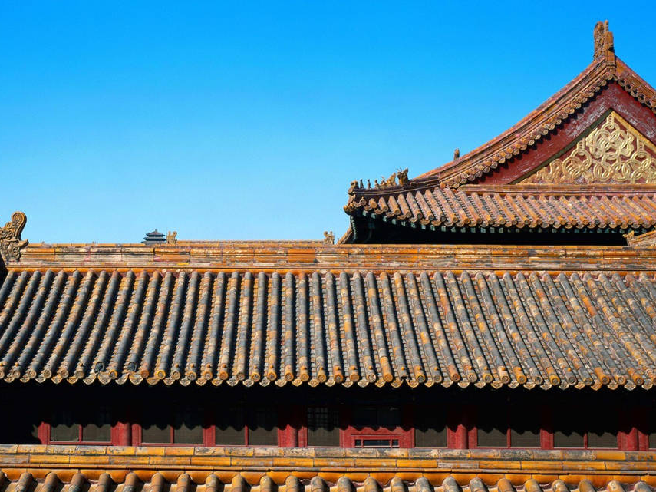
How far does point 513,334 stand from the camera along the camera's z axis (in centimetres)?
1005

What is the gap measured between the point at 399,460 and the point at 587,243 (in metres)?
9.04

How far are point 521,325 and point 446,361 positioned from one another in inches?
59.4

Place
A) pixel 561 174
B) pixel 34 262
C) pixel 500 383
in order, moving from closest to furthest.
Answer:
1. pixel 500 383
2. pixel 34 262
3. pixel 561 174

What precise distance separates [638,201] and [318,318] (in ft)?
22.7

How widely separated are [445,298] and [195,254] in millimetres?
3557

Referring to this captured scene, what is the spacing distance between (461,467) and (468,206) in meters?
7.86

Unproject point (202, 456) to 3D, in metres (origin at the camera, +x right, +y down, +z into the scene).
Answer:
(-0.94, 1.59, 5.92)

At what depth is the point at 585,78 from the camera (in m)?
14.5

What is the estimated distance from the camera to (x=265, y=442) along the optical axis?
9701 mm

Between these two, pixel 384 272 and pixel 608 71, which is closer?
pixel 384 272

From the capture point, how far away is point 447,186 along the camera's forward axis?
46.6 feet

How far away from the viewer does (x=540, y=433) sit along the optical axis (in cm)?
997

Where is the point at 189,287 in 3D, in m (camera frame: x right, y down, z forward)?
(-1.94, 0.58, 10.96)

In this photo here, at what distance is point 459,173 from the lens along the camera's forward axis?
46.7 ft

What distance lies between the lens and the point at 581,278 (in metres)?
11.6

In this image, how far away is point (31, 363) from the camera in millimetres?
8797

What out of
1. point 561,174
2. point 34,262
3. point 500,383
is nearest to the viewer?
point 500,383

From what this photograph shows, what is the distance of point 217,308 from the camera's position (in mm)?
10397

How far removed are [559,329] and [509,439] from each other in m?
1.49

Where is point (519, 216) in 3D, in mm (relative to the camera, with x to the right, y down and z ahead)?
(3045, -468, 13361)

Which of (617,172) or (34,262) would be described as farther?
(617,172)

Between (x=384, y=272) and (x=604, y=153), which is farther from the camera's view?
(x=604, y=153)
